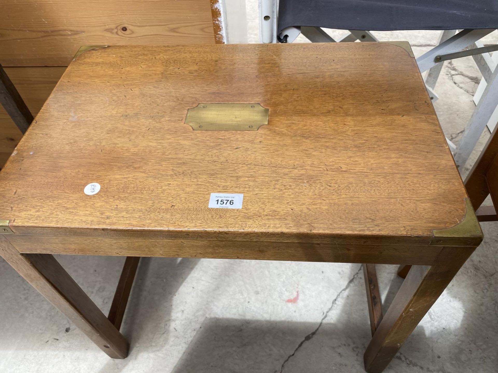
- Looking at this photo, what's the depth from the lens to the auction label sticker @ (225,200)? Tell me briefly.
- Roughly 686mm.
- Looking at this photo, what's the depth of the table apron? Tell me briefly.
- Roughly 698mm.
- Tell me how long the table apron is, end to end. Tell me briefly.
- That's around 541mm.
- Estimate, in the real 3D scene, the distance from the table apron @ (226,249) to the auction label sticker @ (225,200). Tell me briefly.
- I get 63mm.
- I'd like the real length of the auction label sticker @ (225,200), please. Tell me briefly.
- That's around 40mm.
